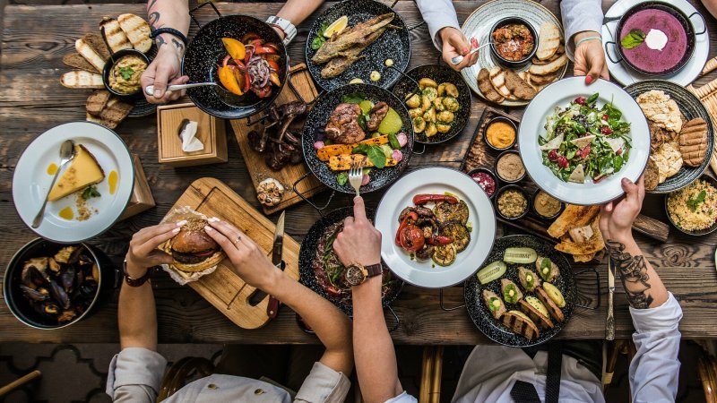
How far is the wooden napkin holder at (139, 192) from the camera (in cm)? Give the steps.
Edge pixels: (136, 154), (122, 220)
Real size parallel to the image plane ~ 35.8 cm
Apparent size = sqrt((136 - 122)**2 + (220 - 154)**2) = 67 px
Focal length ~ 460 px
Distance = focal length * real size / apparent size = 460 * 35.8 / 67 = 245.8 cm
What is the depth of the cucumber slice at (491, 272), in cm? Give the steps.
Edge pixels: (477, 279), (506, 264)
Real size parallel to the image plane ~ 16.8 cm
Apparent size = sqrt((506 - 477)**2 + (279 - 264)**2) = 33 px
Distance = focal length * real size / apparent size = 460 * 16.8 / 33 = 234.2 cm
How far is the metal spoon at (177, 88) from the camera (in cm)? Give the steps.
Edge pixels: (145, 90), (217, 85)
Real size parallel to the image plane ~ 34.6 cm
Apparent size = sqrt((217 - 145)**2 + (90 - 85)**2) = 72 px
Distance = focal length * real size / apparent size = 460 * 34.6 / 72 = 221.1 cm
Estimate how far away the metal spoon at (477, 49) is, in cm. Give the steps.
Edge pixels: (451, 63), (491, 44)
Real size parallel to the image plane ~ 22.9 cm
Apparent size = sqrt((491 - 451)**2 + (63 - 44)**2) = 44 px
Distance = focal length * real size / apparent size = 460 * 22.9 / 44 = 239.4 cm
